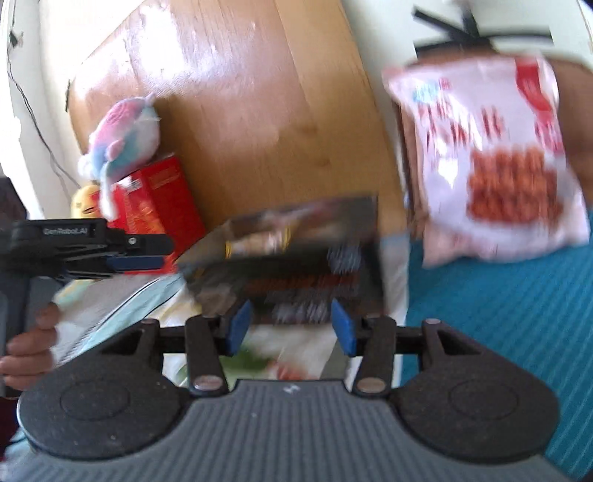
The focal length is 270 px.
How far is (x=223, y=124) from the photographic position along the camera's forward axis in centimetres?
40.8

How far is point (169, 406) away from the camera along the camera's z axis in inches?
1.81

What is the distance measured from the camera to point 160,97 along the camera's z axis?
1.403ft

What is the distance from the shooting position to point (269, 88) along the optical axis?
34.9 cm

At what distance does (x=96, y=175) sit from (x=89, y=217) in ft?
0.51

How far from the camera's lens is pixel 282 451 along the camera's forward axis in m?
0.04

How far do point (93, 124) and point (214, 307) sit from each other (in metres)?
0.61

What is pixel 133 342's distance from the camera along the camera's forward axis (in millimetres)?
73

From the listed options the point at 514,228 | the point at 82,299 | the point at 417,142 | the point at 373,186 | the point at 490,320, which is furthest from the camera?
the point at 82,299

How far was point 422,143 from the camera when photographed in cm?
25.9

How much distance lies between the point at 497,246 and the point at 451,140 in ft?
0.37

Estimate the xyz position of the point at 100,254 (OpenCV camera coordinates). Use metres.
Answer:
(-0.134, 0.013, 0.162)

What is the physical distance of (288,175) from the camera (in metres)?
0.42

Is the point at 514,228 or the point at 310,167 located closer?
the point at 514,228

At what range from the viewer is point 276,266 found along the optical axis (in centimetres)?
22.5

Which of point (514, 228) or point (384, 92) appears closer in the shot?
point (514, 228)

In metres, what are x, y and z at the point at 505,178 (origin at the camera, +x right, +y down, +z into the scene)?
(0.200, -0.054, 0.193)

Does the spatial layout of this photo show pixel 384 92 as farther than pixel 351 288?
Yes

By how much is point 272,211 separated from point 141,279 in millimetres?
308

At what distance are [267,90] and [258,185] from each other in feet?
0.51

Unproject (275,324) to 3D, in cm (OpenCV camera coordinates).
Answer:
(-1.3, 8.3, 25.2)

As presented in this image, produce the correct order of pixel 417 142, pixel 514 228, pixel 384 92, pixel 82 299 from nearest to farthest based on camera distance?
pixel 514 228, pixel 417 142, pixel 384 92, pixel 82 299

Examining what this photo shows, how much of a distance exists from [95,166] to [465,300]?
1.758 feet
